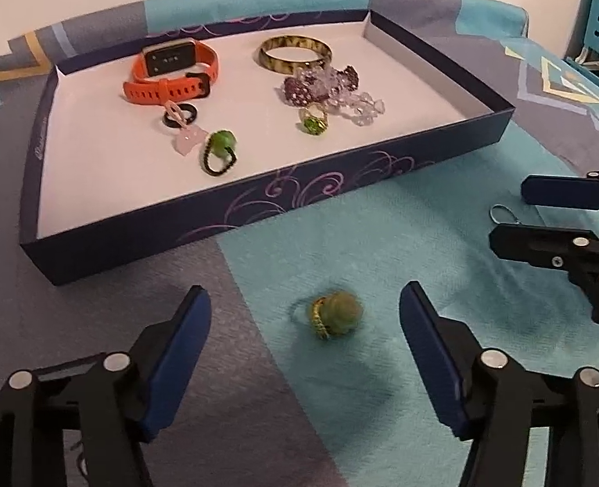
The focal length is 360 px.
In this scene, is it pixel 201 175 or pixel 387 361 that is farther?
pixel 201 175

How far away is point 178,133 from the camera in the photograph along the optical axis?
196mm

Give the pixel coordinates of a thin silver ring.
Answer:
(502,212)

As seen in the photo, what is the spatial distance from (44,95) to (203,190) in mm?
158

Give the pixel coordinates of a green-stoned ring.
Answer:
(332, 315)

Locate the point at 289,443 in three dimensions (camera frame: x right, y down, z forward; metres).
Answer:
(-0.004, 0.071, 0.112)

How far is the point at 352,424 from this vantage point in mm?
117

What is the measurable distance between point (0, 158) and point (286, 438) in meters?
0.25

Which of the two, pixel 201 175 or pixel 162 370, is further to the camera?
pixel 201 175

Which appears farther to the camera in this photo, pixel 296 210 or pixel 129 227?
pixel 296 210

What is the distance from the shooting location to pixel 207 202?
0.463 ft

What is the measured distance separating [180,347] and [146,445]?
52mm

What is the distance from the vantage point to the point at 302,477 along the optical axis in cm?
10.5

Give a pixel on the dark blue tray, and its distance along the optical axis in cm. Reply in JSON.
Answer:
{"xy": [278, 196], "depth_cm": 15.9}

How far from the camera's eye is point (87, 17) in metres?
0.24

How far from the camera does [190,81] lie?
0.688 feet

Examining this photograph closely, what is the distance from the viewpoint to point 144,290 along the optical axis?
0.468ft

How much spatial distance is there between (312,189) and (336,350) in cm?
7.5

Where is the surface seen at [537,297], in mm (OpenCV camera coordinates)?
(120, 31, 152)

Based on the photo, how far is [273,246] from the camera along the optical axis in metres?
0.16
